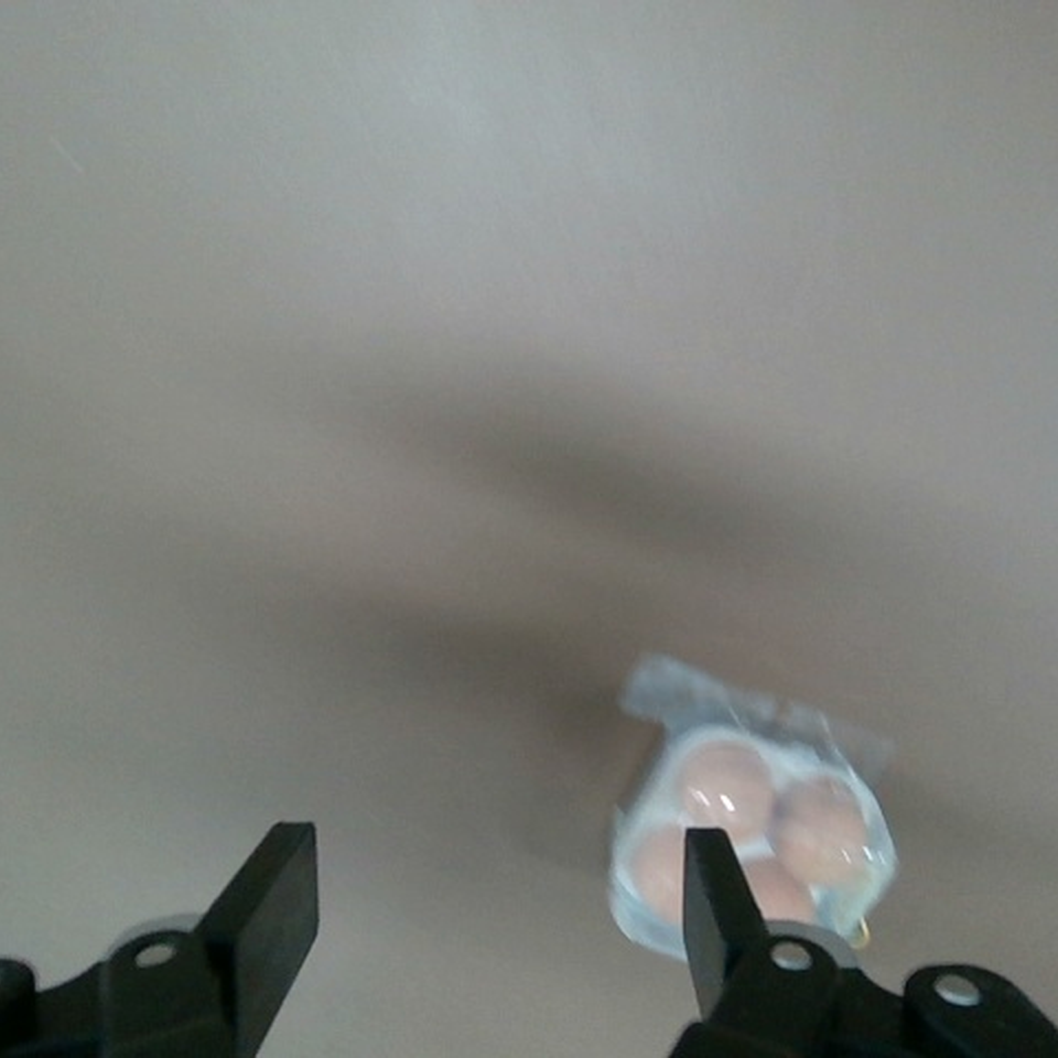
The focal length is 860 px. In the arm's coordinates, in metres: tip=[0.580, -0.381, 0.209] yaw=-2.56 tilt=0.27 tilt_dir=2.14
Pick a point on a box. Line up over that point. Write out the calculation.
Box: at (750, 832)
Where the gripper would land: (528, 506)
Offset right in the picture ≈ 0.093 m
Offset up in the picture ≈ -0.133 m
Picture right, in the arm's axes = (cos(yaw), sin(yaw)) = (cos(-2.56), sin(-2.56)) = (-0.836, -0.549)
Picture up, in the arm's axes = (-sin(yaw), cos(yaw)) = (0.549, -0.836)
Move = offset right × picture right + offset up × picture up = 0.093 × (-0.836, -0.549) + (-0.133) × (0.549, -0.836) = (-0.151, 0.060) m
Goal = tip + move = (0.580, -0.381) + (-0.151, 0.060) = (0.429, -0.321) m
Length of the move = √((-0.151)² + 0.060²) = 0.162 m
Lined up already (within 0.02 m)? 0.162 ≥ 0.02, so no
